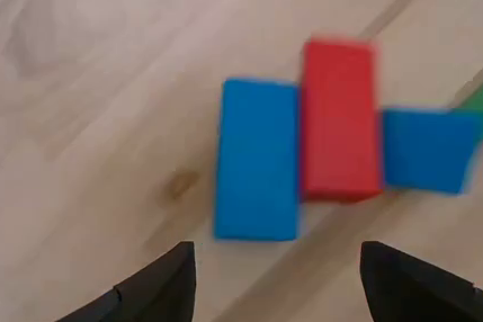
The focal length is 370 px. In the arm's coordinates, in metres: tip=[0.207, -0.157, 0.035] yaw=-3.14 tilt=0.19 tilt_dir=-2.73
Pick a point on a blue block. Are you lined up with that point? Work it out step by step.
Blue block: at (257, 172)
Spot straight below the gripper: (263, 240)
Gap right in the image ≈ -0.001 m
Gap up in the image ≈ 0.023 m
Image right, in the arm's axes = (cos(yaw), sin(yaw)) = (cos(-3.14), sin(-3.14)) = (-1.000, -0.002)
Image up, in the arm's axes = (-sin(yaw), cos(yaw)) = (0.002, -1.000)
Move = gap right × image right + gap up × image up = -0.001 × (-1.000, -0.002) + 0.023 × (0.002, -1.000) = (0.001, -0.023) m
Target = tip + move = (0.207, -0.157) + (0.001, -0.023) = (0.208, -0.180) m
Distance to move = √(0.001² + (-0.023)²) = 0.023 m
Lined up (within 0.02 m)? 0.023 ≥ 0.02, so no
